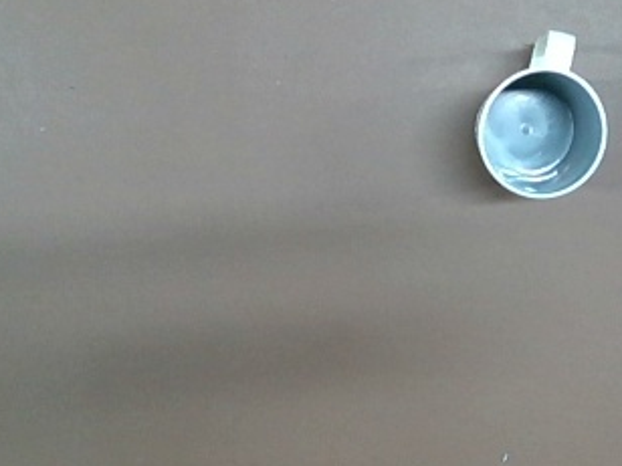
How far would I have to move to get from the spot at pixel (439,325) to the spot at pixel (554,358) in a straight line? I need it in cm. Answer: 9.4 centimeters.
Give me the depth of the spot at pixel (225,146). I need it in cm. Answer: 61.1 centimeters.
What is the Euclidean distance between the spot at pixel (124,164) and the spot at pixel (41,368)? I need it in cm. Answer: 18.0 centimeters.
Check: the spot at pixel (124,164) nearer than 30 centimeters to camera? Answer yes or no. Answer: No.
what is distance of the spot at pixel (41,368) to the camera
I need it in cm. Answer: 66.3 centimeters.
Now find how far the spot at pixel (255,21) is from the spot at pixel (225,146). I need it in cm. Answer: 9.7 centimeters.
